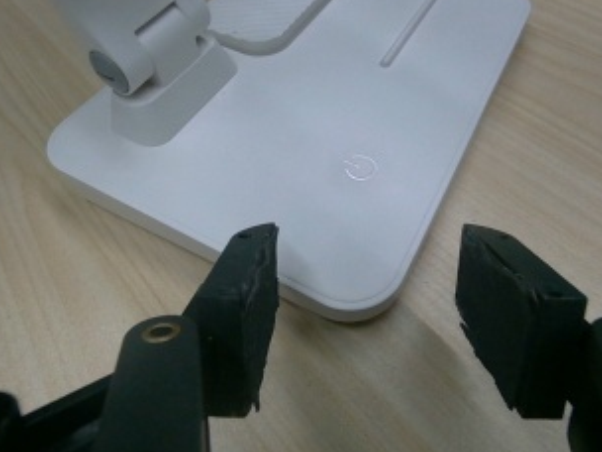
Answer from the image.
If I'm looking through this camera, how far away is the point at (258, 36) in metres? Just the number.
0.169
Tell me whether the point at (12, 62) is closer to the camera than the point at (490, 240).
no
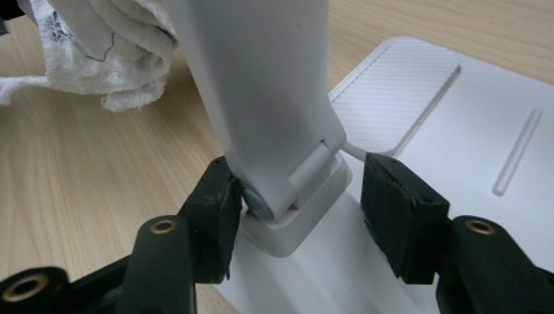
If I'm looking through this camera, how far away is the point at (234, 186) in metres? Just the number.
0.084
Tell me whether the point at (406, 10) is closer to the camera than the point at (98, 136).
no
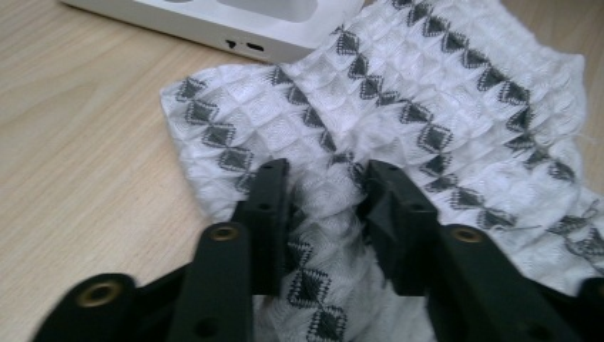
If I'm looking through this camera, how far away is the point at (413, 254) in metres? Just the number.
0.071
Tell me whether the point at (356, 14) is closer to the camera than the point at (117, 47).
yes
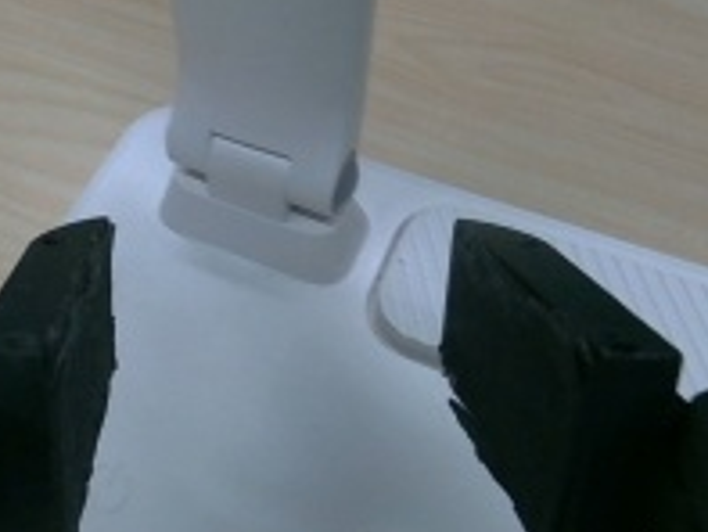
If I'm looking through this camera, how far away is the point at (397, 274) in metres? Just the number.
0.171
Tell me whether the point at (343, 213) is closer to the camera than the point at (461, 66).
yes
